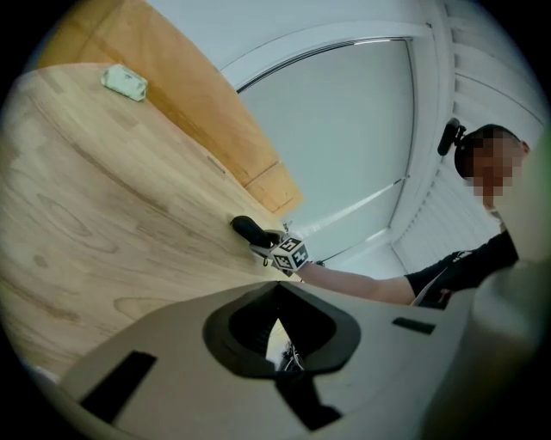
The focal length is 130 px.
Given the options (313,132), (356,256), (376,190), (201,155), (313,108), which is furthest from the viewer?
(356,256)

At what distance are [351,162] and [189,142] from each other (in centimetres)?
129.5

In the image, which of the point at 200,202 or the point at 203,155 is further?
the point at 203,155

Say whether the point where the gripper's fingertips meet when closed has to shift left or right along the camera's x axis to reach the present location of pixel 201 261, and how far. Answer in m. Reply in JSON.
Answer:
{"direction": "left", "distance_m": 0.169}

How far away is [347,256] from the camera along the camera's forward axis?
299.7 cm

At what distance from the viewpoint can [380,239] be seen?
280.0 centimetres

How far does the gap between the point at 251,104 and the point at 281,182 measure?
49.8 centimetres

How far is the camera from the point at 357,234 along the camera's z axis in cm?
244.8

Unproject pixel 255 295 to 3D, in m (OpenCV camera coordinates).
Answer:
(-0.014, 0.051, 0.077)

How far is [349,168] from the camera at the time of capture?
1147 mm

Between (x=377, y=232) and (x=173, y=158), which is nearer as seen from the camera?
(x=173, y=158)

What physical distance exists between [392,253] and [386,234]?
707mm

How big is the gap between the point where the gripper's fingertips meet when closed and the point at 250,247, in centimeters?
36.4

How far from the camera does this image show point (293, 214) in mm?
1474

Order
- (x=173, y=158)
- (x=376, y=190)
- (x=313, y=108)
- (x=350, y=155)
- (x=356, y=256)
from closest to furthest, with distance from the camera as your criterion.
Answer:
(x=173, y=158) → (x=313, y=108) → (x=350, y=155) → (x=376, y=190) → (x=356, y=256)

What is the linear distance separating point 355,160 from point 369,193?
72.2cm

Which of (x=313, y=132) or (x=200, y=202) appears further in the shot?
(x=313, y=132)

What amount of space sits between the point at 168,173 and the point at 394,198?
9.379 feet

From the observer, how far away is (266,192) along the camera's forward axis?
831 millimetres

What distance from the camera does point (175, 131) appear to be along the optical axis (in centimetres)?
35.7

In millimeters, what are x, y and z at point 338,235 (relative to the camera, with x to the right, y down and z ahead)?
(1122, 306, 2186)

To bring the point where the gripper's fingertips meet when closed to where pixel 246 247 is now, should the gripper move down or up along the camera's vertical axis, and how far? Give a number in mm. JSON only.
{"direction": "down", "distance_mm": 51}

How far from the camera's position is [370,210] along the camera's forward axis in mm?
1869

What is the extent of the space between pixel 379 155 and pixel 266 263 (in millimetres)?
1536

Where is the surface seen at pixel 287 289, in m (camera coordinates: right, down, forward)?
(0.008, 0.053, 0.089)

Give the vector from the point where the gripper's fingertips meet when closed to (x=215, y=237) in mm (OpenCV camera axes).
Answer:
(-171, 0, 220)

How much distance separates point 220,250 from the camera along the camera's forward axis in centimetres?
32.1
